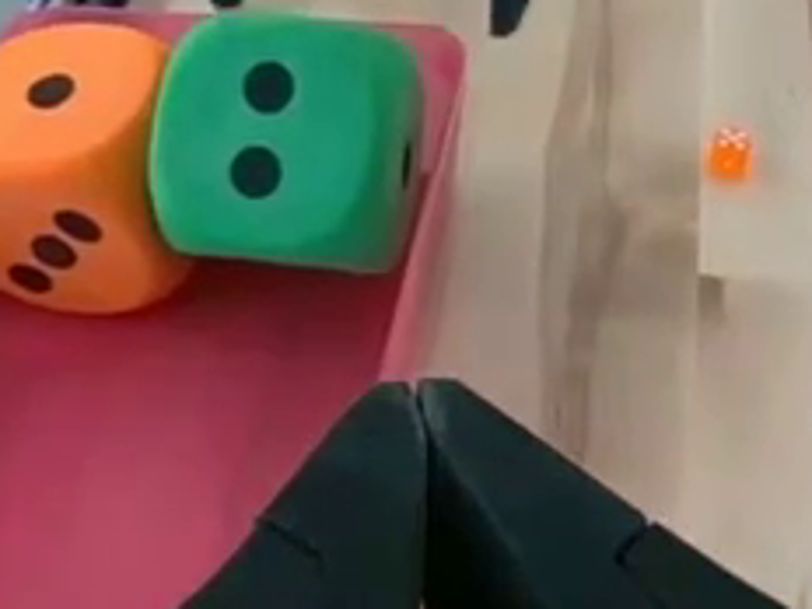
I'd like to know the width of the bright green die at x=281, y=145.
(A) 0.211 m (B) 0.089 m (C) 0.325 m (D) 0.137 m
B
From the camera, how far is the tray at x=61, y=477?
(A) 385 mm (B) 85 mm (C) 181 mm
A
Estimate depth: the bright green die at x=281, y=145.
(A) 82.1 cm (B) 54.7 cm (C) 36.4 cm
C
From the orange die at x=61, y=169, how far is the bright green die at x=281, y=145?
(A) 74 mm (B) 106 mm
A
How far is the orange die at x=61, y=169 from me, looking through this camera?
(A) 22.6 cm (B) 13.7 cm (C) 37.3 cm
C
